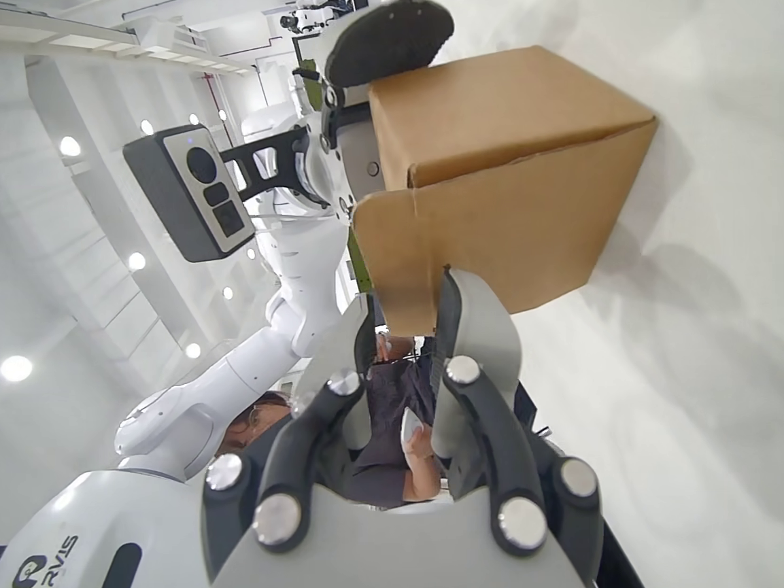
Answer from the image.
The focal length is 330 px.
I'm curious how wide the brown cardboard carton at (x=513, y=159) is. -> 3.9 inches
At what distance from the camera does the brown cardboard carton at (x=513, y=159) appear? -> 3.9 inches
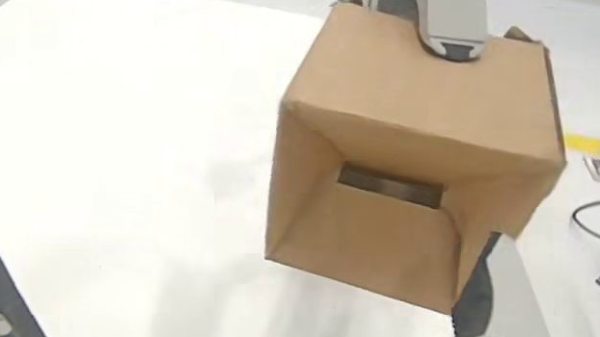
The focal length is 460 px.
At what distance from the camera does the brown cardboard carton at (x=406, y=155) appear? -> 5.7 inches
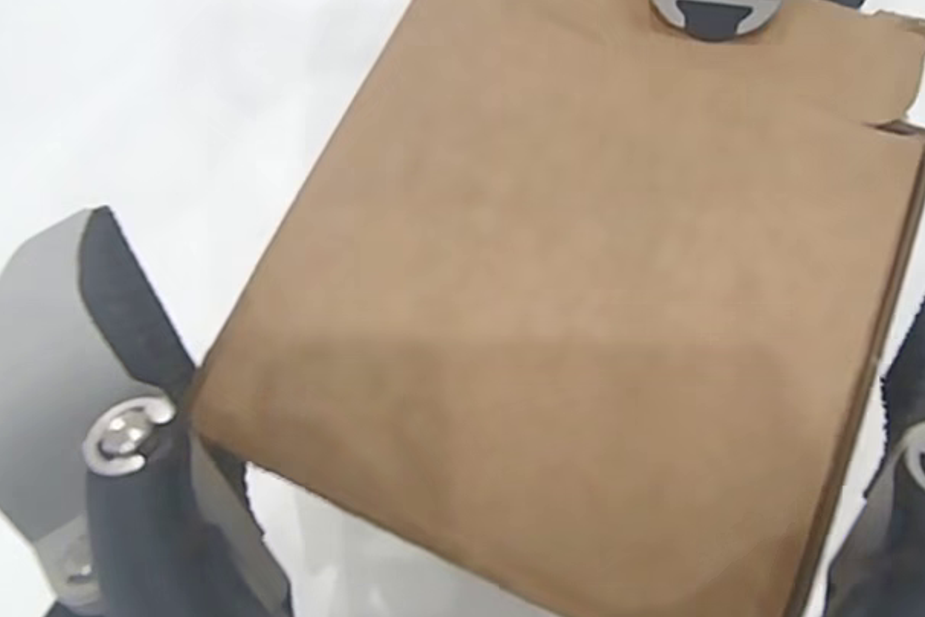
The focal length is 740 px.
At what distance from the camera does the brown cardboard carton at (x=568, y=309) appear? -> 3.8 inches
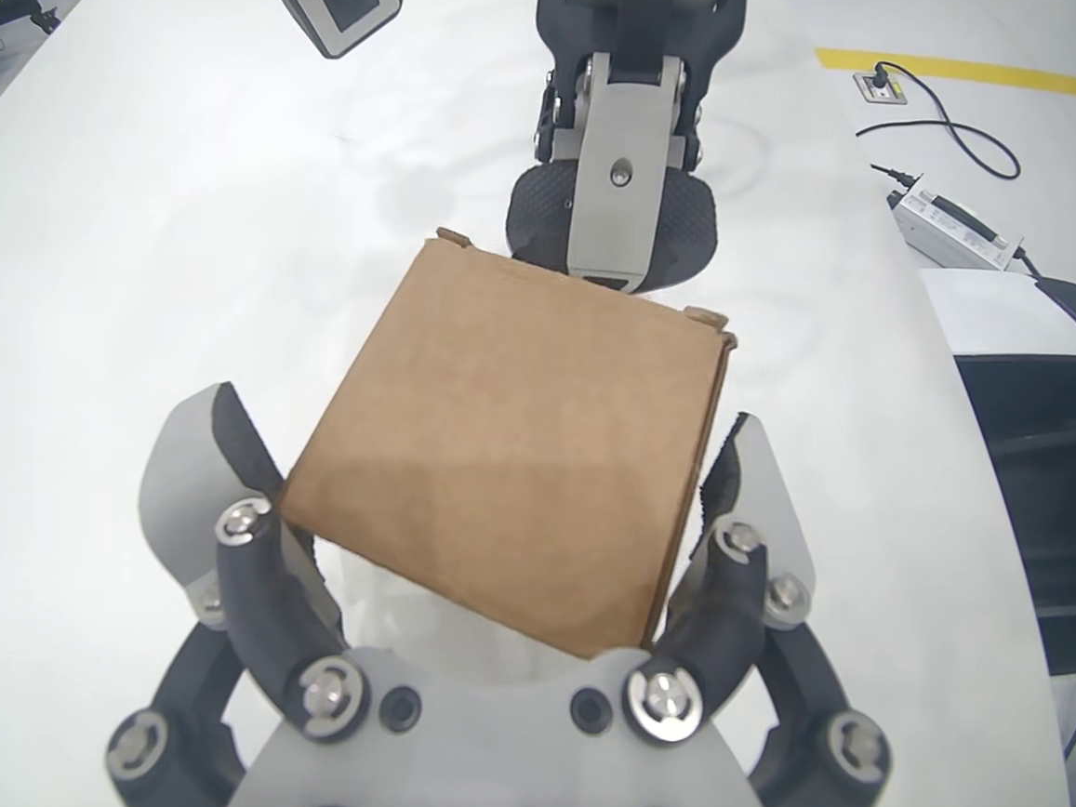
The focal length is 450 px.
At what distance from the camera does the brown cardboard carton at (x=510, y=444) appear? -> 3.7 inches
